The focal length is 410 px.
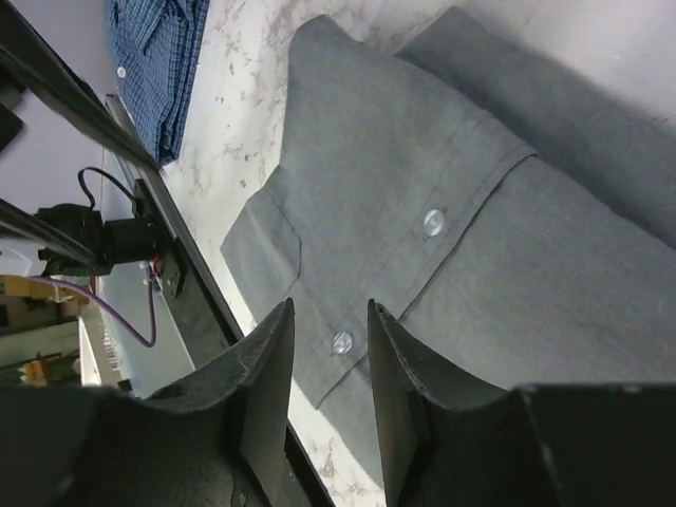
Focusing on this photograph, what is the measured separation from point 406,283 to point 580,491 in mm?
172

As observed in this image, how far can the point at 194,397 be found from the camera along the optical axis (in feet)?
0.223

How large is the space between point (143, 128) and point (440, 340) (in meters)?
0.477

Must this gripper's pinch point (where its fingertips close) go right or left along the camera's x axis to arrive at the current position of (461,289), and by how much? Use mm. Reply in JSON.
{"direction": "right", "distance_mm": 56}

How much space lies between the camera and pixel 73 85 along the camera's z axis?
0.163 metres

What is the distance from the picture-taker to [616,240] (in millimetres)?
139

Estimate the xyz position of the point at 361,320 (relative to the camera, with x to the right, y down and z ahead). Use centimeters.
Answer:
(1.4, 3.6, 22.6)

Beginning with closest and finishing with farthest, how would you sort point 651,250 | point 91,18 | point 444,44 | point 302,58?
point 651,250
point 444,44
point 302,58
point 91,18

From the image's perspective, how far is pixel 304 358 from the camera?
0.839 feet

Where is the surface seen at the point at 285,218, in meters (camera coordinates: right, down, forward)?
(-0.033, -0.024, 0.274)

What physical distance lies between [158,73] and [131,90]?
0.270 feet

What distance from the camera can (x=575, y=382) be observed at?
15.5 centimetres

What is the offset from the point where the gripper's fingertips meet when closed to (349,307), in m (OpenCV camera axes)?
(0.009, 0.009, 0.083)

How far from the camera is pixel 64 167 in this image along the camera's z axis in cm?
77.7

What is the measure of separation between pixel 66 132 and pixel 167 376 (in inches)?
18.52

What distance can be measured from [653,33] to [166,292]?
59.2 cm

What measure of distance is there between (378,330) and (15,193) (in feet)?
2.944

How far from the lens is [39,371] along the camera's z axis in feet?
14.001

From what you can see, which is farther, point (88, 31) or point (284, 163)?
point (88, 31)

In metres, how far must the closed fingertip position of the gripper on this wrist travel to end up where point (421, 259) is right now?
0.060

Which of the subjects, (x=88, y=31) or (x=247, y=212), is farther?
(x=88, y=31)

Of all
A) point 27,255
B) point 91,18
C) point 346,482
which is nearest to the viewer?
point 346,482

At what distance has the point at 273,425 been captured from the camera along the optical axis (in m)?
0.095

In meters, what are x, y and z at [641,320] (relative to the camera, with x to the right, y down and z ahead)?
(0.102, 0.022, 0.137)

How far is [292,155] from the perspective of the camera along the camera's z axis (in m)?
0.263

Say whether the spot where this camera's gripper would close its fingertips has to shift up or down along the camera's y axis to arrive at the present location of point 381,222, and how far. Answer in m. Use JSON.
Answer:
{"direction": "up", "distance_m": 0.036}

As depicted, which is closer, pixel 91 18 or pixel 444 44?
pixel 444 44
